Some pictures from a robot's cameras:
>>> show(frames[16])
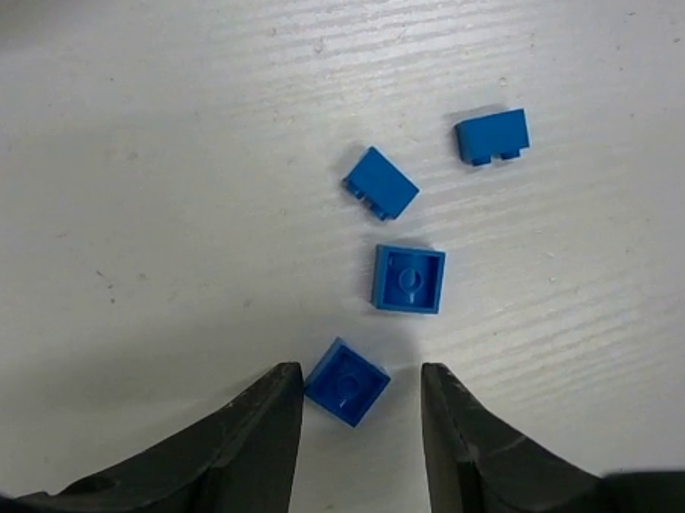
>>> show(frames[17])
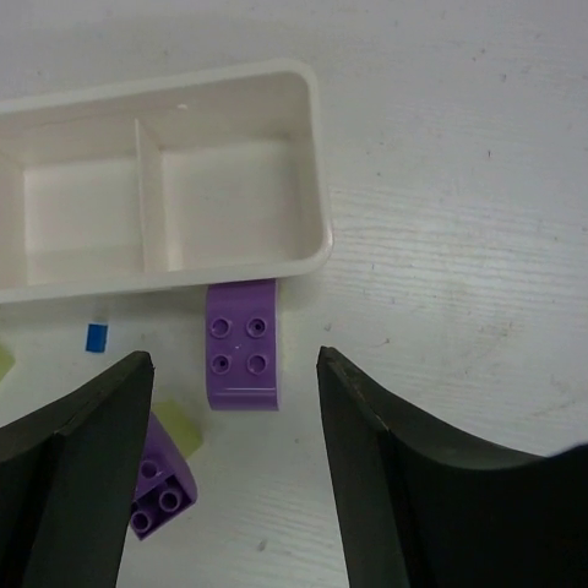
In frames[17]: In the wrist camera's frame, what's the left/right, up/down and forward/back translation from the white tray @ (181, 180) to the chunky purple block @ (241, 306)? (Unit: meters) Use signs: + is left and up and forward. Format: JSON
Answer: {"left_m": -0.036, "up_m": -0.071, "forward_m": -0.063}
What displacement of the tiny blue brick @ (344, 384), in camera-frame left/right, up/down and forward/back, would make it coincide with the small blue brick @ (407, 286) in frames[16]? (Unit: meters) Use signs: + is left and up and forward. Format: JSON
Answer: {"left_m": -0.016, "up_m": 0.025, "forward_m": 0.000}
